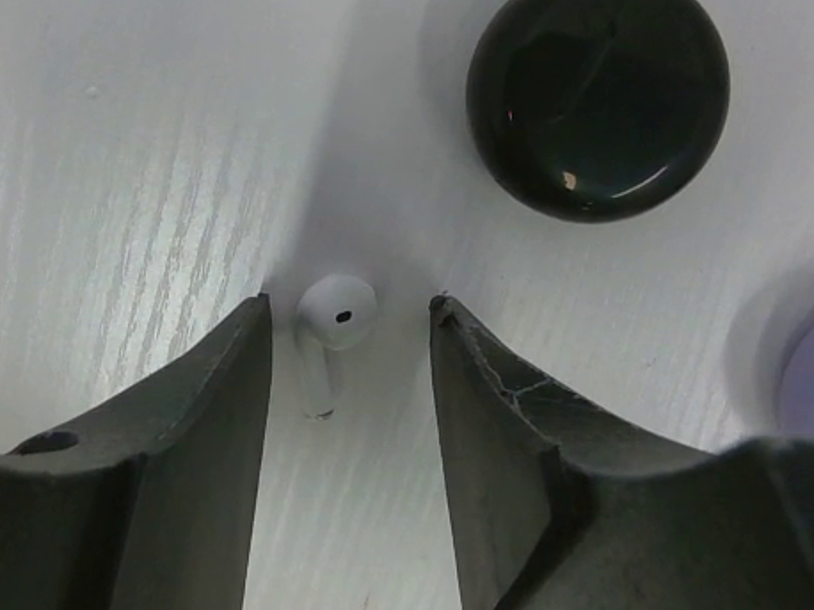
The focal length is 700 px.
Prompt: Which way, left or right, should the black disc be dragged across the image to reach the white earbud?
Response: Left.

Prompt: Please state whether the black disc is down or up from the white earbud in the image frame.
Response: Up.

